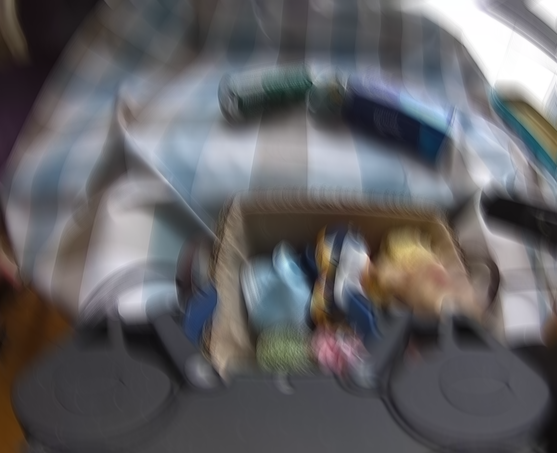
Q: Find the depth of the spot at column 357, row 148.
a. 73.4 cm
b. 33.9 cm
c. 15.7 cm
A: b
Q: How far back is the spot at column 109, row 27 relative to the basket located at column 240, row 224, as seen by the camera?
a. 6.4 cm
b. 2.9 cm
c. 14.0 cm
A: c
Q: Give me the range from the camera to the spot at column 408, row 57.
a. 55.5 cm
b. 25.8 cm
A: a
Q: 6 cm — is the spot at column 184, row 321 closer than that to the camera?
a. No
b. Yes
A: a
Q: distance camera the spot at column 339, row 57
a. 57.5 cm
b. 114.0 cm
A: a
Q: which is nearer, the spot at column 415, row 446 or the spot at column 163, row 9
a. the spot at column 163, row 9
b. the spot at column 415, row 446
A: b
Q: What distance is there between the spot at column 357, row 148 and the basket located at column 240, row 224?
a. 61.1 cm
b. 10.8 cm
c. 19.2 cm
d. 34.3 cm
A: c
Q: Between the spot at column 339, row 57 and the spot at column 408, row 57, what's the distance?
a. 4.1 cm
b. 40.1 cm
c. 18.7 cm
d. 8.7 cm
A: c
